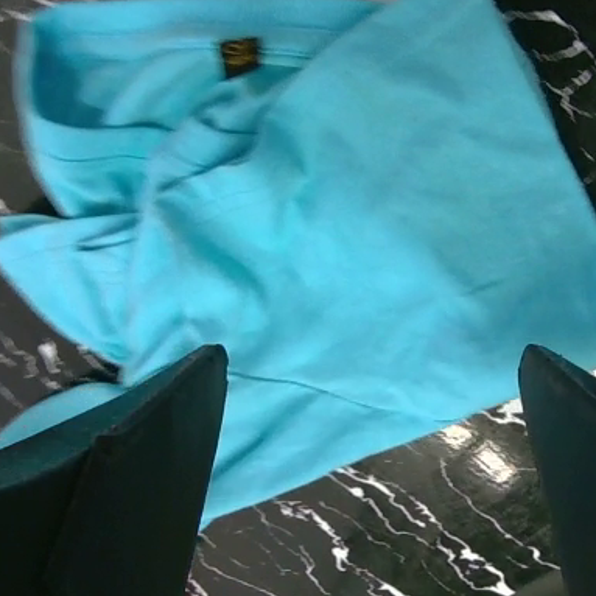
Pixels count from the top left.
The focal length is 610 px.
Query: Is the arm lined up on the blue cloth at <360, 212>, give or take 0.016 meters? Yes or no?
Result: No
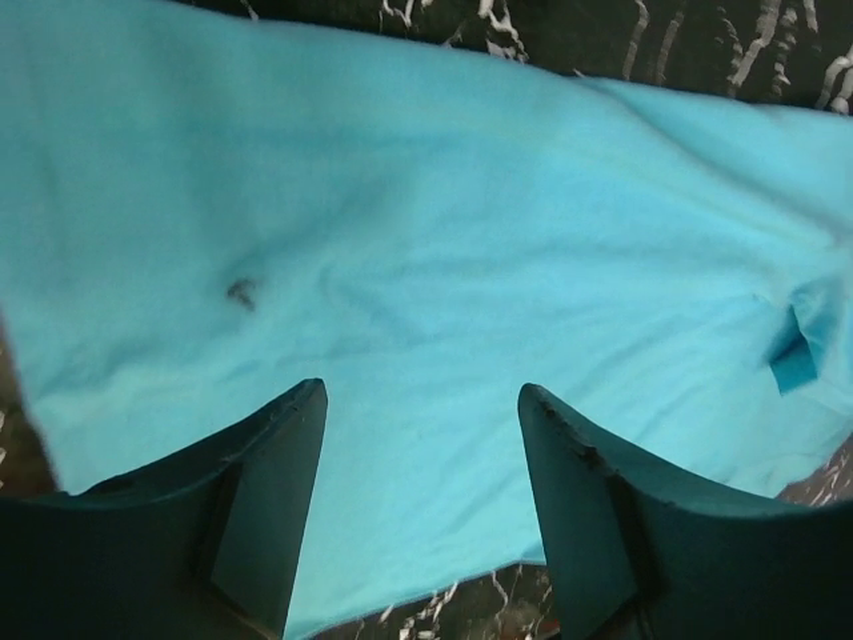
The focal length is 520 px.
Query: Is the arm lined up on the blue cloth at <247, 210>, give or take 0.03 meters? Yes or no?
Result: No
